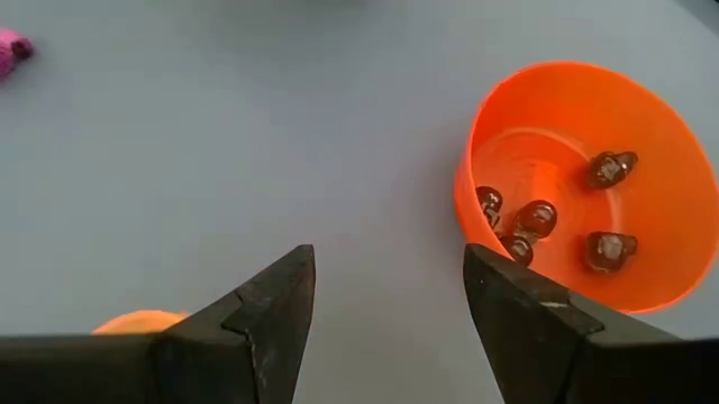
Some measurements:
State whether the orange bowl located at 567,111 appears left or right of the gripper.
right
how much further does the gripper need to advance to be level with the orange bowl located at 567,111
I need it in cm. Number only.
10.6
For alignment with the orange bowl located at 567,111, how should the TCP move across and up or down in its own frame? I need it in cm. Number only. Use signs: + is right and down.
(10.4, -3.2)
